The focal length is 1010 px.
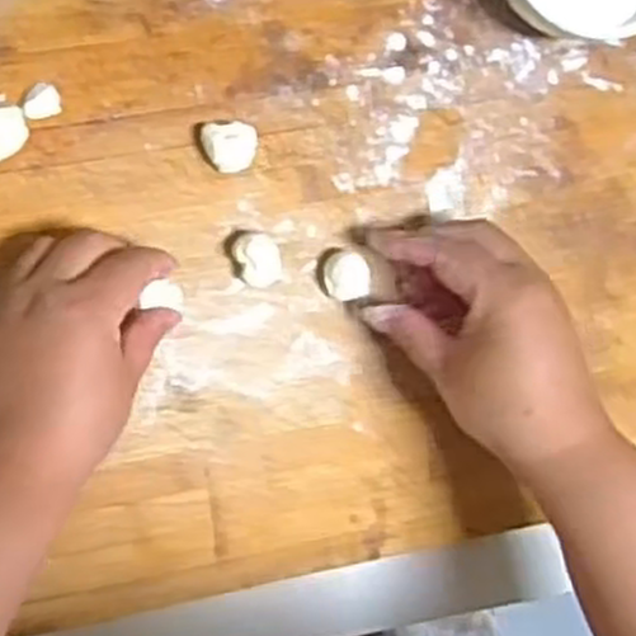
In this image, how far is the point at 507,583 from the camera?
57.0cm

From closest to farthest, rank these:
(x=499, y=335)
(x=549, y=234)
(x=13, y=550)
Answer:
(x=13, y=550), (x=499, y=335), (x=549, y=234)

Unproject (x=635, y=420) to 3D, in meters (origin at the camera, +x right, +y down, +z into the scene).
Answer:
(0.166, 0.053, 0.557)

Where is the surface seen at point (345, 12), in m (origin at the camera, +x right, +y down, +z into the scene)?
(0.014, -0.157, 0.511)

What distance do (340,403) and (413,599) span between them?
0.128 meters

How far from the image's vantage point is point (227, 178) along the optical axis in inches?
19.88

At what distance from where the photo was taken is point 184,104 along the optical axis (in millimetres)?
497

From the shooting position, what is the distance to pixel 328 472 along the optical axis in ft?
1.712

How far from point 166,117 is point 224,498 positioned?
0.632 feet

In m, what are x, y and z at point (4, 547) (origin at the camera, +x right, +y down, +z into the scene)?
(-0.122, 0.089, 0.389)

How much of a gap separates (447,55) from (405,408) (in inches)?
7.27

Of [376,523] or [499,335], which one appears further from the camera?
[376,523]

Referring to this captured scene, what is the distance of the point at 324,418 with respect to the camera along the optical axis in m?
0.521

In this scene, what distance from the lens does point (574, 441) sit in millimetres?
439

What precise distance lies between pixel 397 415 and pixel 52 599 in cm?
19.4

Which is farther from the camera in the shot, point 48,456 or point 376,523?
point 376,523

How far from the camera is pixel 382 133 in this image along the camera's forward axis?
524 millimetres

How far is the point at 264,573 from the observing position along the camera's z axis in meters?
0.517

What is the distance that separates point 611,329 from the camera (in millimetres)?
551

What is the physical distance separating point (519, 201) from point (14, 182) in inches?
10.31

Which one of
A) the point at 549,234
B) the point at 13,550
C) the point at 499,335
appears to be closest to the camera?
the point at 13,550

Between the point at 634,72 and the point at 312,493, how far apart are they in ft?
0.928

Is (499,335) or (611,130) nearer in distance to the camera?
(499,335)
